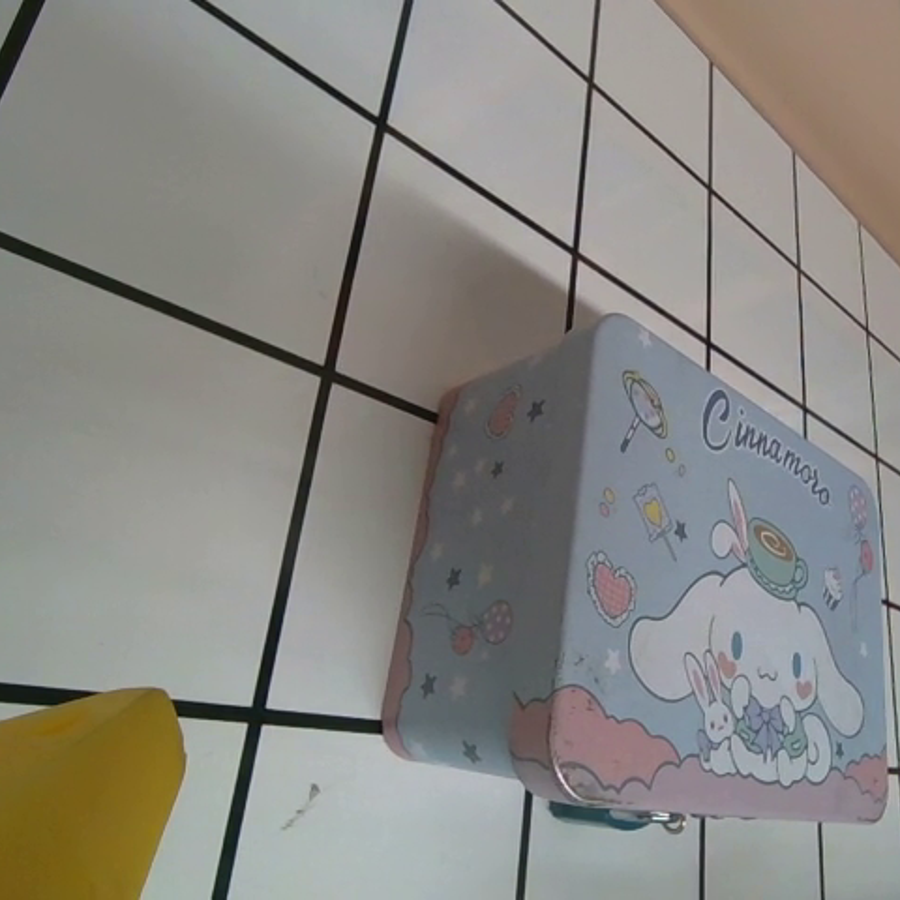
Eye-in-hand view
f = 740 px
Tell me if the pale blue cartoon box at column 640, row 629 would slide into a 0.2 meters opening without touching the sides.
yes

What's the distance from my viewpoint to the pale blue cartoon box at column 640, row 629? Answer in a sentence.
The distance from the camera to the pale blue cartoon box at column 640, row 629 is 19.1 centimeters.

